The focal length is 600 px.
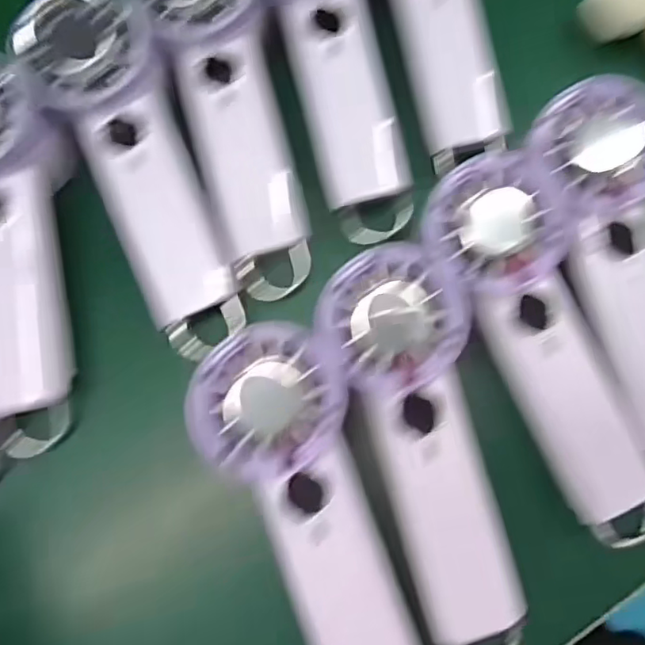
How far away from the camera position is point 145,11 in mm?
301

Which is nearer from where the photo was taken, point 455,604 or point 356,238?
point 455,604

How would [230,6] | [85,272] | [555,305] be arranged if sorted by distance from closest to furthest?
[555,305], [230,6], [85,272]

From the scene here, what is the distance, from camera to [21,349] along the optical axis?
1.030 ft

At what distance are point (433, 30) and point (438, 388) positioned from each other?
0.635ft

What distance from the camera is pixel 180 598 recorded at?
39.1 cm

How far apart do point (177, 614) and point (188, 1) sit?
0.35 meters

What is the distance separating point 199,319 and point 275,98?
12.6 cm

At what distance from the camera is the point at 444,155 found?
1.051 feet

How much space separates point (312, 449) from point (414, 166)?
0.521 ft

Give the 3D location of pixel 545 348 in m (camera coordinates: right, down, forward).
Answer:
(0.105, 0.012, 0.274)

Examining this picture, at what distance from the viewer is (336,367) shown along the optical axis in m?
0.26

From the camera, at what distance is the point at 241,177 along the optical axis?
1.041ft

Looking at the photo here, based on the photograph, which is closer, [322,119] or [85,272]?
[322,119]

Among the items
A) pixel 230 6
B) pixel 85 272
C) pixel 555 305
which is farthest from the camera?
pixel 85 272

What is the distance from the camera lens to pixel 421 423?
271mm

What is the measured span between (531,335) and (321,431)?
10.7 cm

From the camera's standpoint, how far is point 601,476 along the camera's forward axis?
0.893 ft

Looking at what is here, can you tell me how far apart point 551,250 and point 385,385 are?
0.321ft

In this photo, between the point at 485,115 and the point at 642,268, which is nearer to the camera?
the point at 642,268

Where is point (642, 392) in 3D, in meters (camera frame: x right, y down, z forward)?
(0.155, 0.034, 0.279)

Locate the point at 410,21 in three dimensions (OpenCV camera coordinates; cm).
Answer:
(4.9, -16.8, 31.7)

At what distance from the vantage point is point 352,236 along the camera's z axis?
0.32 m
